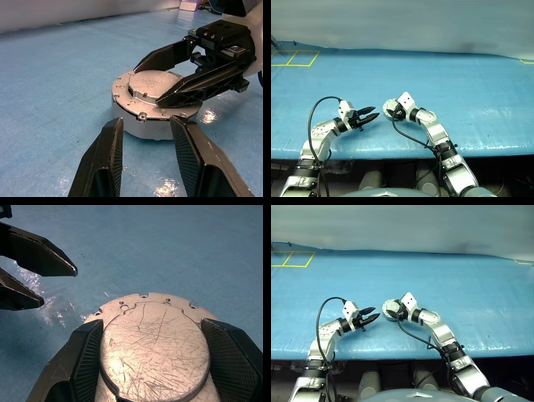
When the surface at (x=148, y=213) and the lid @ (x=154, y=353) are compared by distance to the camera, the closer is the lid @ (x=154, y=353).
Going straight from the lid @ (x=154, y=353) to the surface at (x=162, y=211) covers 32.7 centimeters.
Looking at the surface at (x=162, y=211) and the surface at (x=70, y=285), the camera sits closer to the surface at (x=70, y=285).
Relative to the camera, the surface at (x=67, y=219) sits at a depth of 32.2 centimeters.
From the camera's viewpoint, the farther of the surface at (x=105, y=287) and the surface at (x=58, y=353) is the surface at (x=105, y=287).
